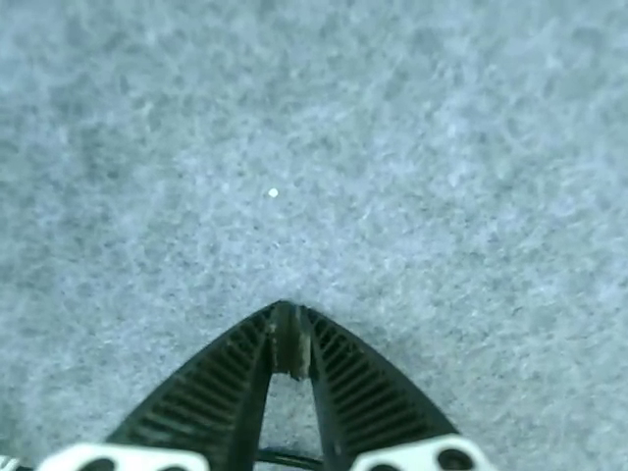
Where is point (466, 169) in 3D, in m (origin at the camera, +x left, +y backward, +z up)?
(-0.037, -0.117, 0.018)

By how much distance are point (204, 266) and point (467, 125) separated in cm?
8.3

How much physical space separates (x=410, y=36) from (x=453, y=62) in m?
0.01

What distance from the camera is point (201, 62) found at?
0.357 feet

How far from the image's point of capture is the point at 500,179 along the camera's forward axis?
0.388 ft

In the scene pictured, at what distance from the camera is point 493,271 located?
0.424ft

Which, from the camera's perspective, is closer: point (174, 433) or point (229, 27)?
point (174, 433)

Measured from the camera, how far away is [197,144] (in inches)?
4.59

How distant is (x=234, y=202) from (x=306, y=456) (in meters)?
0.09

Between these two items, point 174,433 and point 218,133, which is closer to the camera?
point 174,433

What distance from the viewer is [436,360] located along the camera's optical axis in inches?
5.59

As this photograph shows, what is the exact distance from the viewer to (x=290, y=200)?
12.2 centimetres

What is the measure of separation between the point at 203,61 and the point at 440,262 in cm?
8.3

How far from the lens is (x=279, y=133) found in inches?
4.52

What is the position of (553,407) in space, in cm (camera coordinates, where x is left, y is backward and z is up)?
(-7.4, -14.7, -5.7)

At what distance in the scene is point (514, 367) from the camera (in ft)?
0.47

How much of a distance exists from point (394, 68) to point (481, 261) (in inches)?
2.34

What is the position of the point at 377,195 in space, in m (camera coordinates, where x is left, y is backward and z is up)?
(-0.013, -0.121, 0.011)

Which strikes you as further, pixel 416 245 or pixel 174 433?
pixel 416 245

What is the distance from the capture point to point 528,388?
14.4cm

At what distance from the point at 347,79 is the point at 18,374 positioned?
14.2 centimetres
